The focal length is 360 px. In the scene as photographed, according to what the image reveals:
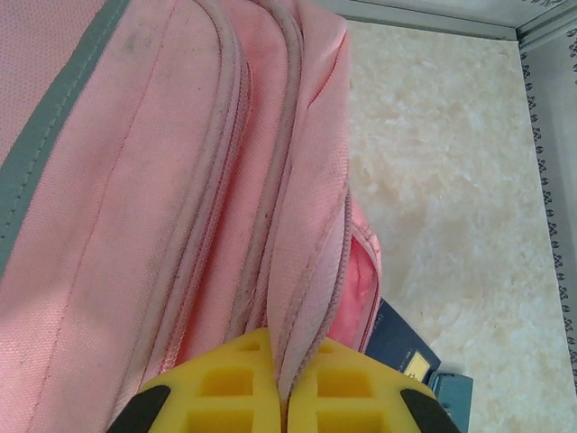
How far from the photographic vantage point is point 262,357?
75 mm

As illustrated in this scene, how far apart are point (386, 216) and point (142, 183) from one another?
366 mm

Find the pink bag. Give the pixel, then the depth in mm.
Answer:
[135,225], 115 mm

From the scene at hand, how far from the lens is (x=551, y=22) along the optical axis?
0.593 m

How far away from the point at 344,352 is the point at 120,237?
3.15 inches

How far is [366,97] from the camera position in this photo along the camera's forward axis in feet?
1.454

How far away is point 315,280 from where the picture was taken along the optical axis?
76mm

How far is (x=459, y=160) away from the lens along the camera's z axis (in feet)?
1.664

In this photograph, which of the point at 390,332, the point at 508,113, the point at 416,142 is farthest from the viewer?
the point at 508,113

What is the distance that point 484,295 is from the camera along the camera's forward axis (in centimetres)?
50.7

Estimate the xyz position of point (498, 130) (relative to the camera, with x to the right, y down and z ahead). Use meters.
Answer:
(0.338, -0.140, 0.551)

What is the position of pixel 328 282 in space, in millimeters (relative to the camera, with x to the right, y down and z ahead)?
(10, 14, 76)

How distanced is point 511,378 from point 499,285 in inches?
5.42

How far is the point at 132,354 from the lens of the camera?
0.350 ft

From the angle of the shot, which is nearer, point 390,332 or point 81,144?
point 81,144

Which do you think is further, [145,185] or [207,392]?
[145,185]

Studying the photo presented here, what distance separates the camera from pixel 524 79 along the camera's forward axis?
0.655 m
